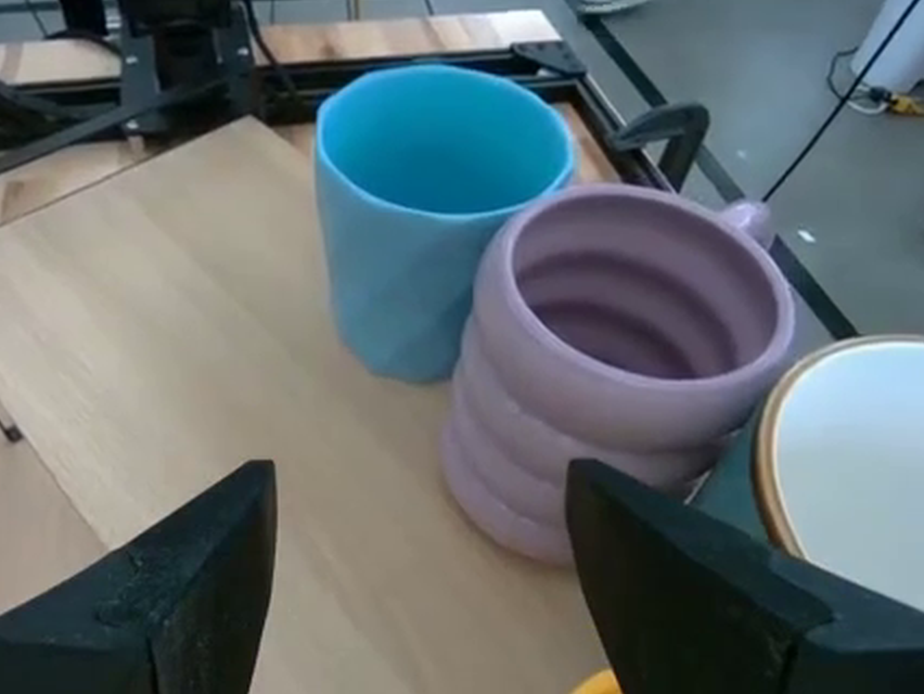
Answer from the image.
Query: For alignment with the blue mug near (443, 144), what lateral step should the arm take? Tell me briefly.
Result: 22 millimeters to the right.
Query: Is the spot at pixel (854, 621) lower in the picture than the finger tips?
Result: Yes.
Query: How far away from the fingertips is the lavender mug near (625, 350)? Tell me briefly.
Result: About 158 millimeters from the lavender mug near (625, 350).
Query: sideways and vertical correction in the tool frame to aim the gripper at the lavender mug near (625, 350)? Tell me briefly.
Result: Move 80 millimeters to the right and 24 millimeters down.
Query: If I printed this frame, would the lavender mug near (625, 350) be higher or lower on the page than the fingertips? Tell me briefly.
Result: The lavender mug near (625, 350) is higher in the frame.
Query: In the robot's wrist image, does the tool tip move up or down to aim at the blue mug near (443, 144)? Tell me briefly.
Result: Should be up.
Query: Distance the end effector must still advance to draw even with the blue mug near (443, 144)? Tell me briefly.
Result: Roughly 205 millimeters ahead of the tips.
